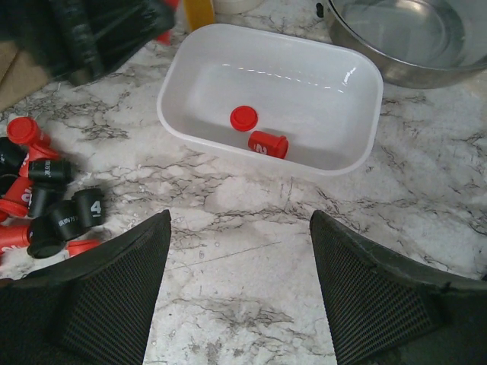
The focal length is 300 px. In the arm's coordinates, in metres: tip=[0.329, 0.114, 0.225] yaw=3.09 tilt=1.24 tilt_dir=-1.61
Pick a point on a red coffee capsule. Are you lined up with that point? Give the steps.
Red coffee capsule: pixel (266, 144)
Going straight down, the gripper lands at: (250, 263)
Offset right in the image ≈ 0.022 m
Offset up in the image ≈ 0.134 m
Image right, in the arm's axes = (cos(yaw), sin(yaw)) = (cos(3.09), sin(3.09)) = (-0.999, 0.052)
Image up, in the arm's axes = (-sin(yaw), cos(yaw)) = (-0.052, -0.999)
Move = offset right · image right + offset up · image up = 0.022 · (-0.999, 0.052) + 0.134 · (-0.052, -0.999) = (-0.029, -0.133) m
Target = tip + move = (0.329, 0.114) + (-0.029, -0.133) = (0.300, -0.019) m
Length of the move = √((-0.029)² + (-0.133)²) = 0.136 m
Lined up (within 0.02 m)? 0.136 ≥ 0.02, so no
